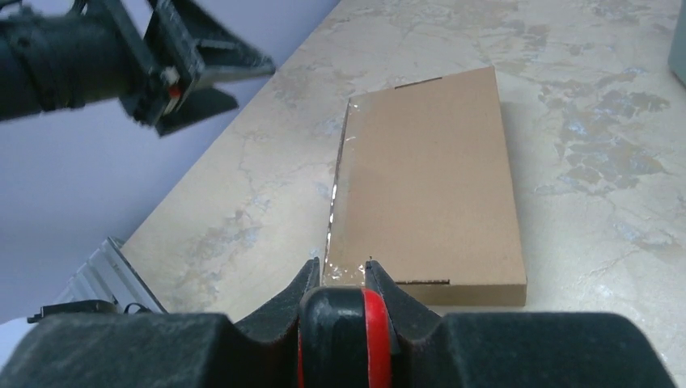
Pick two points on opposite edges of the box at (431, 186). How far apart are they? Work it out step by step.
Physical size ≈ 18.2 cm
Opposite edges: (334, 186), (511, 186)
Size in the image = 511 - 334 = 177 px
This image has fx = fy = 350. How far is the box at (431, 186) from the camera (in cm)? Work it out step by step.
Distance = focal length · physical size / size in the image = 350 · 18.2 / 177 = 36.0 cm
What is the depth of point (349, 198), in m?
0.384
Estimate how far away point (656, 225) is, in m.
0.317
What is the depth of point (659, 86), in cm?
38.4
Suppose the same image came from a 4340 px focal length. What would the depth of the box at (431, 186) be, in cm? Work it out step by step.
Distance = focal length · physical size / size in the image = 4340 · 18.2 / 177 = 446.3 cm
